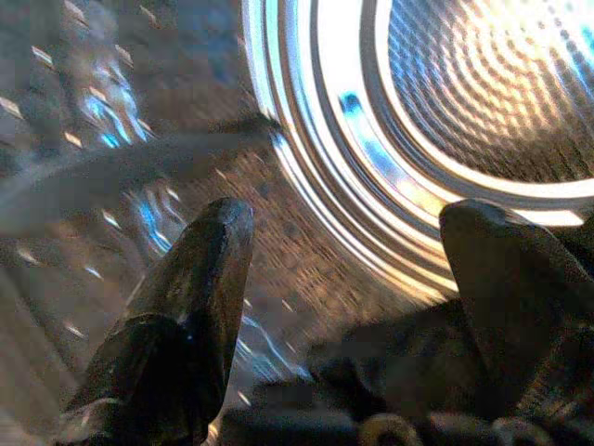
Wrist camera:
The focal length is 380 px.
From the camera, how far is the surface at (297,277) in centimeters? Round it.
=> ~47 cm
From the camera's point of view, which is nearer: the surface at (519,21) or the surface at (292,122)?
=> the surface at (519,21)
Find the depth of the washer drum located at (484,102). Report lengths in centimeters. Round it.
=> ~39 cm
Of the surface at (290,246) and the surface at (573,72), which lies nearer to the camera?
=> the surface at (573,72)
